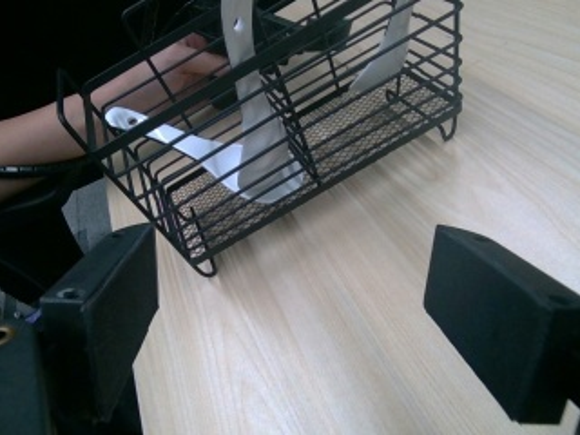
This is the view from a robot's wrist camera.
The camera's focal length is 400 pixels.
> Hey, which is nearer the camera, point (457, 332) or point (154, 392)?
Point (457, 332)
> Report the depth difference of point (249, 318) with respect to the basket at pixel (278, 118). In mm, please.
33 mm
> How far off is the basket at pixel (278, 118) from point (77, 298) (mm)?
170 mm
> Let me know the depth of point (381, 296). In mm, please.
232 mm
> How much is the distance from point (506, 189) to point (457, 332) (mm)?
185 mm
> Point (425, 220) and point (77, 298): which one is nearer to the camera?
Point (77, 298)
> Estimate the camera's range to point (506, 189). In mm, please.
249 mm
